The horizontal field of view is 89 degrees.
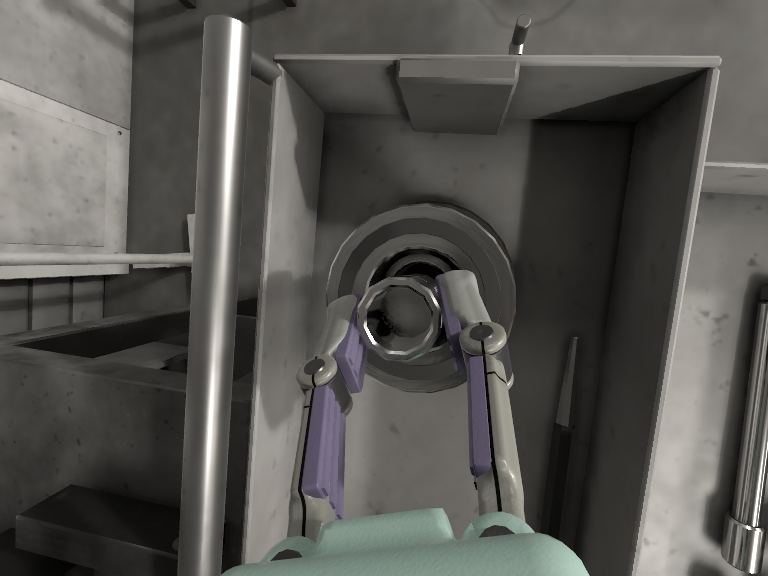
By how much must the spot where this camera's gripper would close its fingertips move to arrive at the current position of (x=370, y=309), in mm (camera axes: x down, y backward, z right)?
(-6, 0, -11)

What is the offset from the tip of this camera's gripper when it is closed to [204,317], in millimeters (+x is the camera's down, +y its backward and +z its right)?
(2, -62, -94)

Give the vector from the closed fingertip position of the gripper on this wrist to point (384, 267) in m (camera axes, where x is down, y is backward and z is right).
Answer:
(-0.024, -0.076, -0.006)

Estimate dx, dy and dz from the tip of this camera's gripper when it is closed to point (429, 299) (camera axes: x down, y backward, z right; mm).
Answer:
(-9, 9, 8)

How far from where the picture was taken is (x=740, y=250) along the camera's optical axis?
11.49 inches

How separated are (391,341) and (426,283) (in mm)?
23

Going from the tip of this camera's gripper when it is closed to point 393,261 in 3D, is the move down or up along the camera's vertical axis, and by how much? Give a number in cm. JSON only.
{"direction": "up", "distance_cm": 2.7}

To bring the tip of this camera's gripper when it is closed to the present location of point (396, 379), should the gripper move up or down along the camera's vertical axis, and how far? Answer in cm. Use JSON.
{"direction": "down", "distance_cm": 3.1}

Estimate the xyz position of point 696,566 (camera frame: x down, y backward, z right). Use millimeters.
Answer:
(224, -313, 251)

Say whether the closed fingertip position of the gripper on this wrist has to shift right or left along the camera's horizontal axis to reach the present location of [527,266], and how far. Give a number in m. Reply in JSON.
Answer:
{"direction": "right", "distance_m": 0.092}

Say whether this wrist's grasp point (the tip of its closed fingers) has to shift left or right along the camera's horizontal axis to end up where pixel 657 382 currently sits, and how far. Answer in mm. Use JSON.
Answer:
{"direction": "right", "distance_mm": 128}

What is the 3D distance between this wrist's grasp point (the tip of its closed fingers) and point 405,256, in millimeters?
84

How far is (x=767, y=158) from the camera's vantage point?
88.2 centimetres

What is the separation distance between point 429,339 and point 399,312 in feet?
0.096

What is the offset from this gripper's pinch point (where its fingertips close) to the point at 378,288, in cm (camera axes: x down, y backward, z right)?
(-1.3, 0.7, -0.8)

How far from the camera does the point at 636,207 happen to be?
0.769ft

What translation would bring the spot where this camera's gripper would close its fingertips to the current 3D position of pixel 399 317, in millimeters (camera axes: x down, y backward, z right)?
(-2, -19, -1)

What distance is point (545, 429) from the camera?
0.273 m

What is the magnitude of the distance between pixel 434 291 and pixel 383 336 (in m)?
0.024

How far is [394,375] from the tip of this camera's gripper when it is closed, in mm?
65
